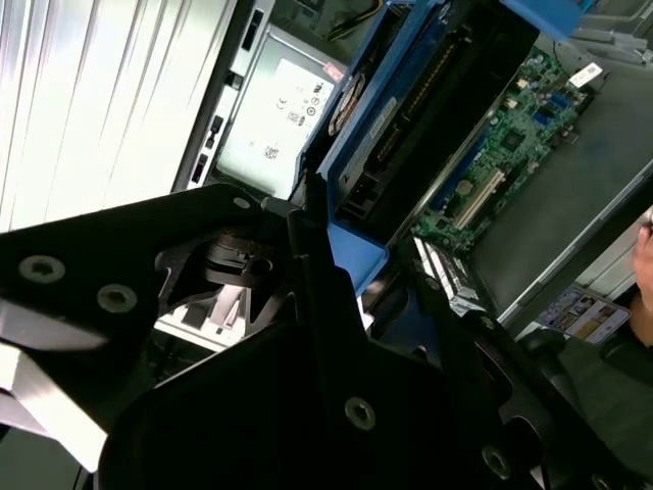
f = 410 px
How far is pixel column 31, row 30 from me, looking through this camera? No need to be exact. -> 16 inches
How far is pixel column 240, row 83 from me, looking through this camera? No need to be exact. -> 11 inches
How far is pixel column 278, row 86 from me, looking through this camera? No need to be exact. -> 12 inches
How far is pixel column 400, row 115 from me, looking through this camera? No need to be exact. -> 5 inches
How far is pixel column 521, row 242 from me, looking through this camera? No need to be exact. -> 17 inches
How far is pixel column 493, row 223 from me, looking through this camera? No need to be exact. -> 20 inches
